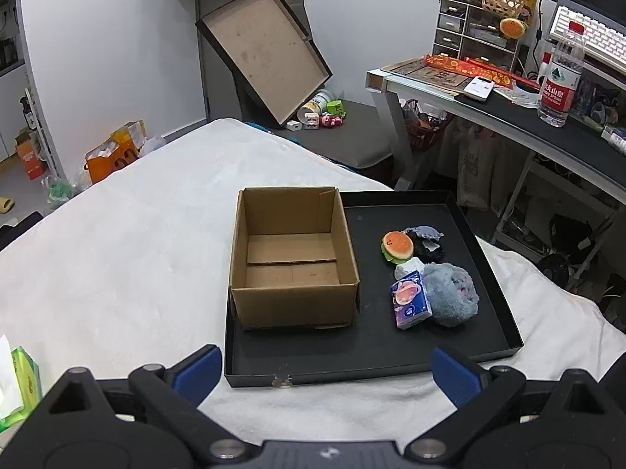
Give your best guess for how wide the burger plush is. In inches, please. Roughly is fine.
=> 2 in.
At what distance from the camera does the black tray appear in inches? Roughly is fine.
=> 17 in.
Tell me the distance between the grey fluffy ball near x=451, y=293 and the desk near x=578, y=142. In inches, please. Roughly is fine.
=> 16 in.
How distant is the purple tissue pack near x=410, y=300 from the empty cardboard box near x=293, y=258 in inches? Roughly is fine.
=> 8 in.
Order the burger plush and the grey fluffy ball by distance to the camera: which is closest?
=> The grey fluffy ball.
